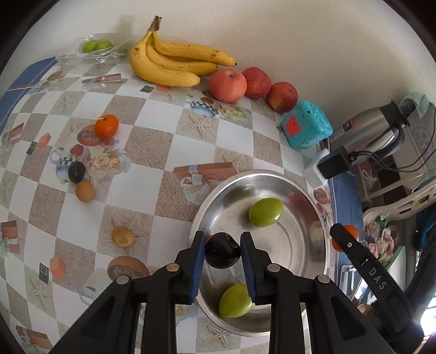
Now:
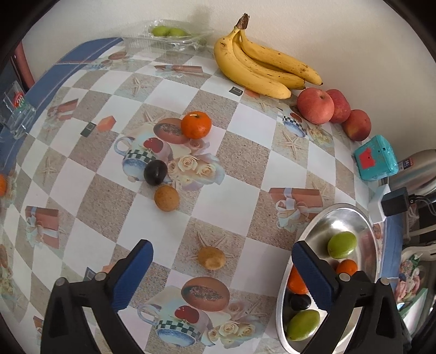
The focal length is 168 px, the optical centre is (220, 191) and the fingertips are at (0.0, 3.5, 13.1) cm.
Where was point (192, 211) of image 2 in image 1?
[106, 199]
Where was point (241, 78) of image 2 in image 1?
[152, 76]
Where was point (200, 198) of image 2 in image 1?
[112, 187]
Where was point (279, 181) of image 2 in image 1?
[185, 160]
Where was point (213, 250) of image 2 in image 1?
[120, 228]
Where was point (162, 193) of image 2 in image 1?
[79, 187]
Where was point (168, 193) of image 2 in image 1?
[83, 186]
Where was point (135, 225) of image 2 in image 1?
[68, 220]
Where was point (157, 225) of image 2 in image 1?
[82, 215]
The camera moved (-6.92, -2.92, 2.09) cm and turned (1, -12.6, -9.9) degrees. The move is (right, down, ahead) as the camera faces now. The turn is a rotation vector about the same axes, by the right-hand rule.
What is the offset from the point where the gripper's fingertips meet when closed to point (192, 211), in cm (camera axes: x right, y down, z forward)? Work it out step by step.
Match in image 1: (106, 199)
Lens distortion: too large to triangulate
Estimated depth: about 17.6 cm
Right of the camera: about -3.1 cm
Down from the camera: about 2.1 cm
From the fingertips = (right, down, depth) - fingertips = (-3.1, 2.1, 17.6) - (0.0, 3.5, 13.1) = (-3.1, -1.4, 4.5) cm
If I closed now, would that point be between the fingertips? no
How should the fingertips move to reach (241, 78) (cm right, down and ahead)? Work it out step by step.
Match in image 1: (152, 76)
Lens distortion: too large to triangulate
Estimated depth: about 23.0 cm
Right of the camera: about 3.5 cm
Down from the camera: about -18.9 cm
From the fingertips = (right, down, depth) - fingertips = (3.5, -18.9, 23.0) - (0.0, 3.5, 13.1) = (3.5, -22.4, 9.9) cm
If I closed now, would that point be between the fingertips? no
